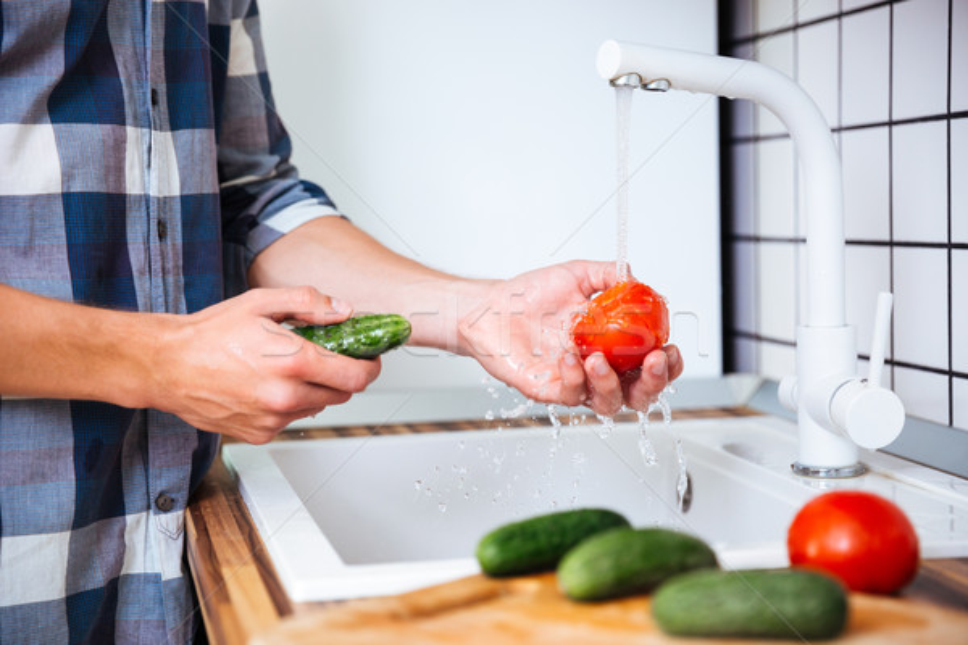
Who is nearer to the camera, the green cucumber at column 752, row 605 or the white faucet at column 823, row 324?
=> green cucumber
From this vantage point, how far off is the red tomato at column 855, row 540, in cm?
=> 87.3
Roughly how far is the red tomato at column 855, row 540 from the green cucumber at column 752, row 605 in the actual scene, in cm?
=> 10.8
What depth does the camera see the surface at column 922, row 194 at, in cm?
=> 120.3
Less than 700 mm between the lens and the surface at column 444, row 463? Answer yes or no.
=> No
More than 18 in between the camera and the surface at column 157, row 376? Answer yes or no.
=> Yes
